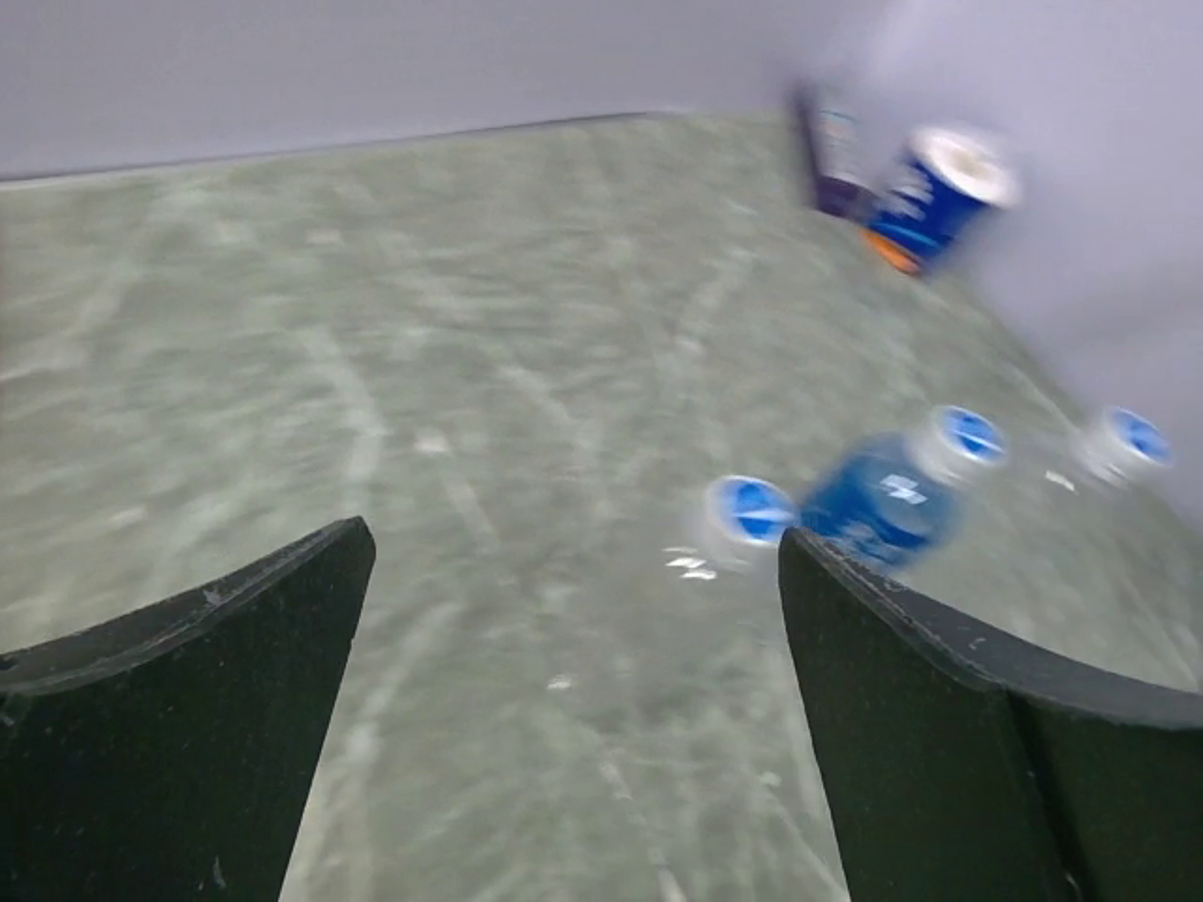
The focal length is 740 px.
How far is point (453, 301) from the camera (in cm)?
55.7
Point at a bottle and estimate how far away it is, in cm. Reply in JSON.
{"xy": [891, 502], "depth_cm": 35.0}
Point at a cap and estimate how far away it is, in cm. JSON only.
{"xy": [959, 442], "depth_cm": 32.7}
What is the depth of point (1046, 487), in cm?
64.3
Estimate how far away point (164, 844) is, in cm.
8.3
